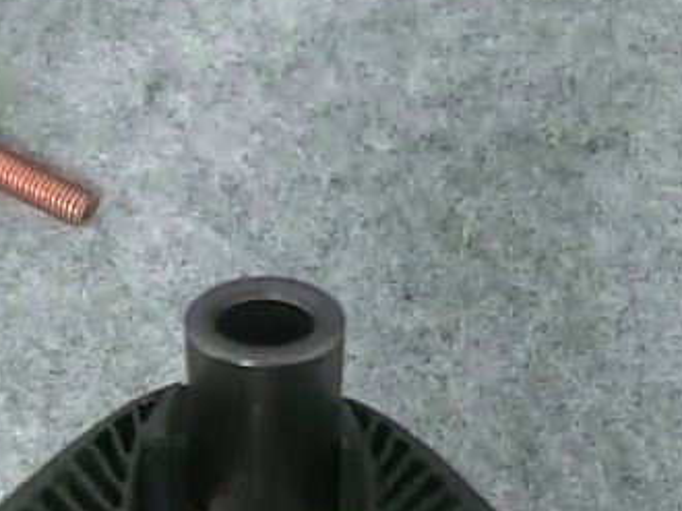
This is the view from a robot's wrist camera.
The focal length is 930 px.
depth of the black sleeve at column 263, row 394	0.111 m
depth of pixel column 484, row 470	0.216 m
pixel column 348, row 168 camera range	0.231 m
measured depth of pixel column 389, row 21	0.237 m
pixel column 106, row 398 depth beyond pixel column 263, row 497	0.105 m
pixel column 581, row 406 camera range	0.217 m
